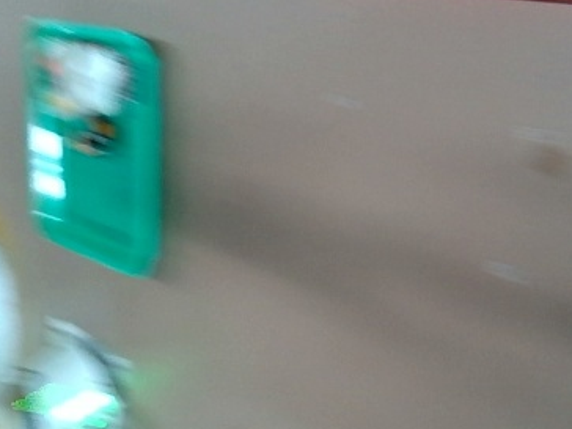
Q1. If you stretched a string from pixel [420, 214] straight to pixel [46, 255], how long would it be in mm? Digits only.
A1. 721

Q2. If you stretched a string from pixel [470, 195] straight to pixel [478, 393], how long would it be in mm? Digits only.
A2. 204

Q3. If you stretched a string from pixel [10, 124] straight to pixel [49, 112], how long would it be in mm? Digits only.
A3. 185

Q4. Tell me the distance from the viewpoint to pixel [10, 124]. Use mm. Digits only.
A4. 1067

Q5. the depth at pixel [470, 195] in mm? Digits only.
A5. 567

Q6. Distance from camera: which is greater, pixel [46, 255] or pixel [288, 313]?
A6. pixel [46, 255]

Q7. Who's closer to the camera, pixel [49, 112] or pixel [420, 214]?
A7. pixel [420, 214]

